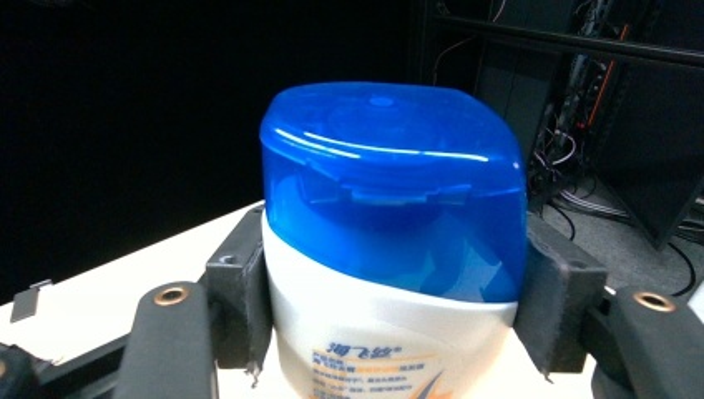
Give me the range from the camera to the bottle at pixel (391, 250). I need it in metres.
about 0.061 metres
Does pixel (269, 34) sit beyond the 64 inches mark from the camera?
nope
